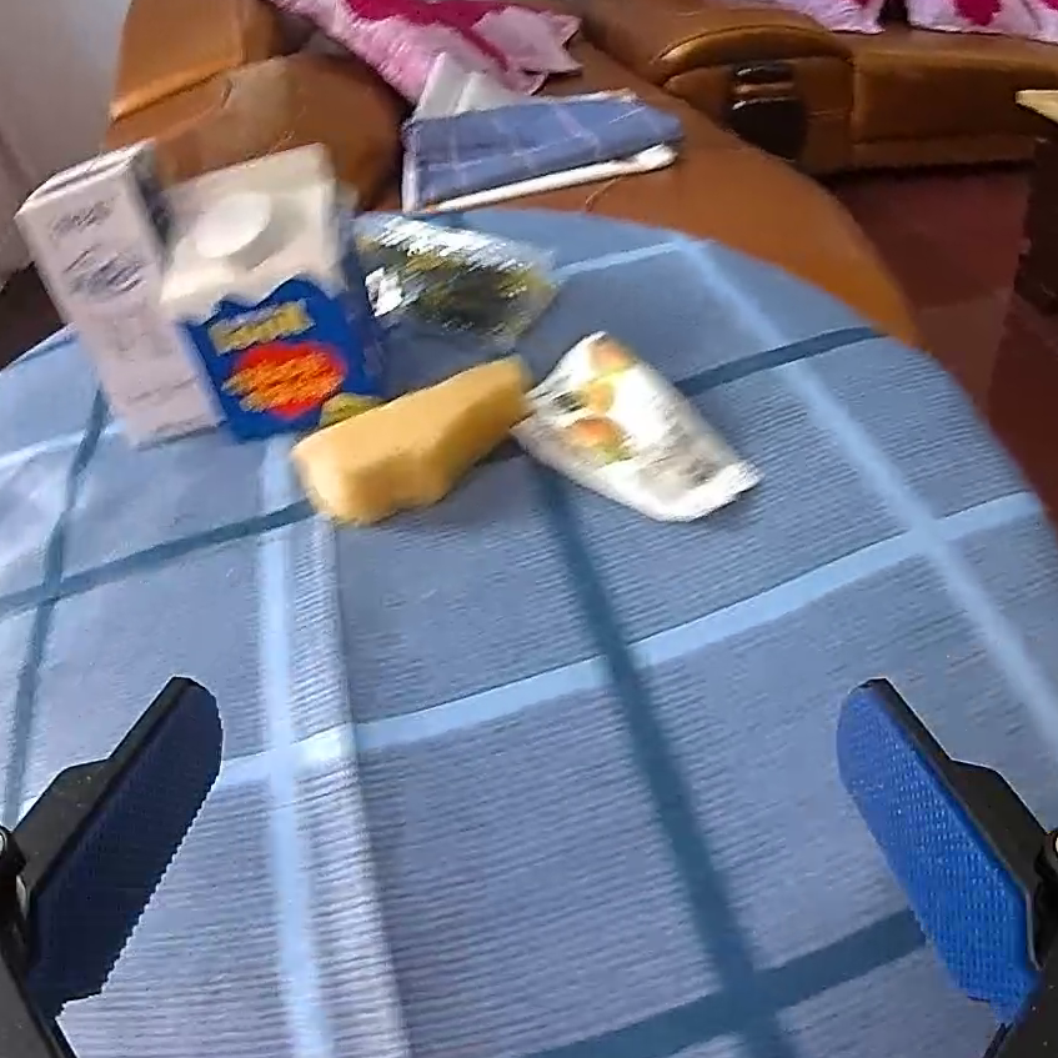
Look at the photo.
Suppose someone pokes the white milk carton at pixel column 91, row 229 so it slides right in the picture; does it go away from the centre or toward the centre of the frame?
toward the centre
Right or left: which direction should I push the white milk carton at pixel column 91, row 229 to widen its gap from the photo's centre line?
left
